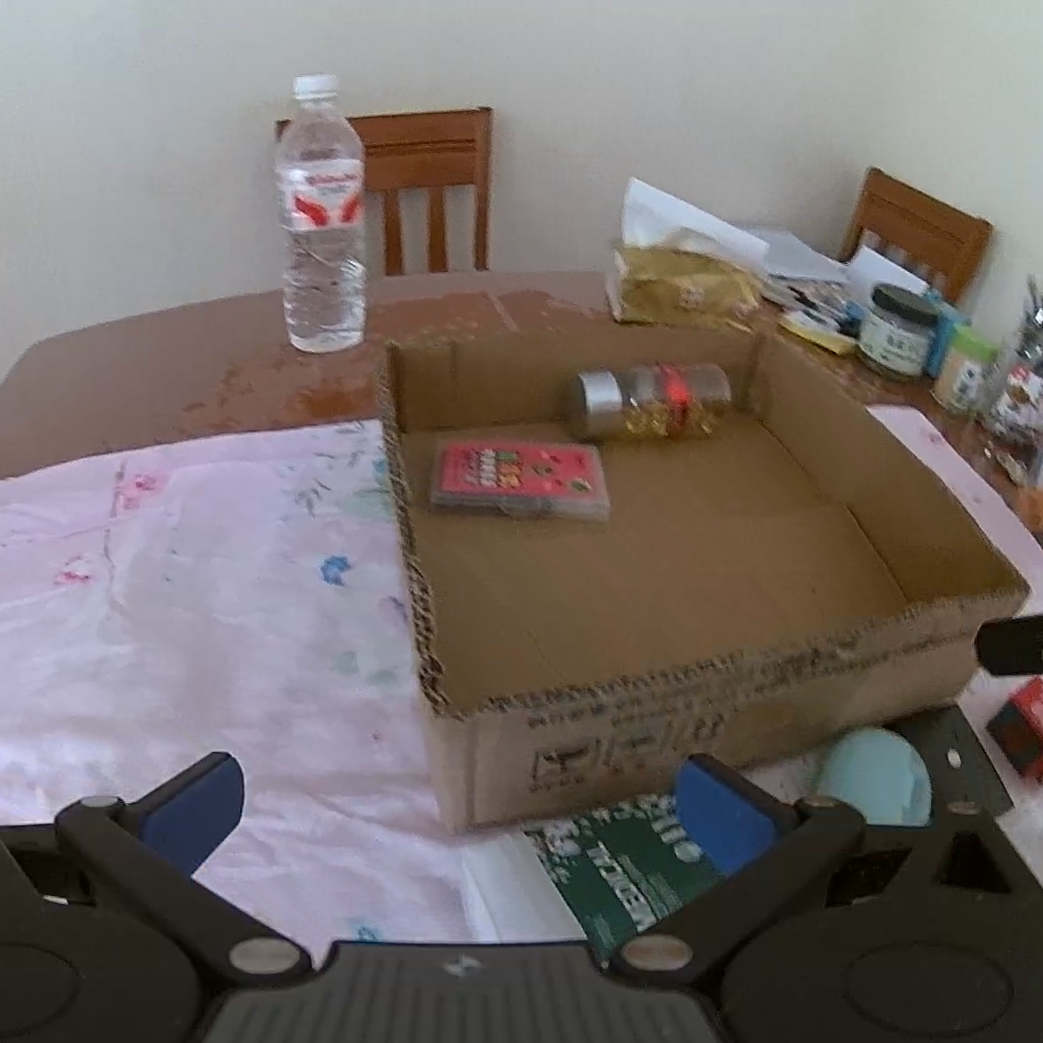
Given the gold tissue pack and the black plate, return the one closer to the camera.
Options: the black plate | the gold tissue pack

the black plate

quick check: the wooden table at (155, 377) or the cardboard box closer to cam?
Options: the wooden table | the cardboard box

the cardboard box

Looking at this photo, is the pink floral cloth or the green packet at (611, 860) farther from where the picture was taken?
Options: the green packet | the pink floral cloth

the pink floral cloth

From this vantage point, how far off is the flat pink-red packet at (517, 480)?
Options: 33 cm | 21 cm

33 cm

